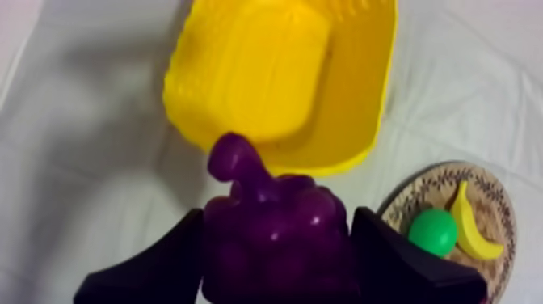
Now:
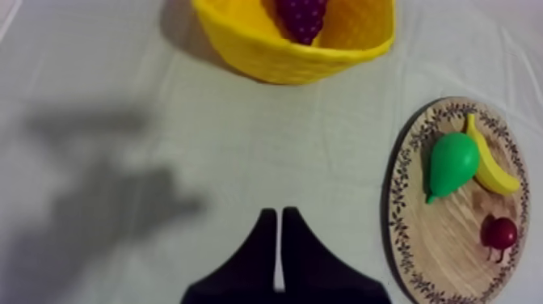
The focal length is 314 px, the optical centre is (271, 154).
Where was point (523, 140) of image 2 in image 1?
[520, 198]
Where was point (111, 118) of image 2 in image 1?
[111, 183]
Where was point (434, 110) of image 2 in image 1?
[423, 180]
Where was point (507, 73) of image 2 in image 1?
[518, 127]
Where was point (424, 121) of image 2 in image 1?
[410, 192]
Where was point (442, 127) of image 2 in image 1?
[429, 196]
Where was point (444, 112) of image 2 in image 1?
[435, 181]
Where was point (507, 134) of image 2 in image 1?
[501, 197]
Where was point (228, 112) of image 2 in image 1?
[214, 184]
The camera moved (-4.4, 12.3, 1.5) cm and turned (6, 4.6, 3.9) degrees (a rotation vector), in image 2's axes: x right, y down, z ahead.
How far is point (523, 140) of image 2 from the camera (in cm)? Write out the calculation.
Same point in image 1: (520, 198)
Lens distortion: too large to triangulate
Depth by eye ≈ 44.0 cm
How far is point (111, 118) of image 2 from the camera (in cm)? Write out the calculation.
Same point in image 1: (111, 183)
Lens distortion: too large to triangulate
Depth by eye ≈ 30.6 cm
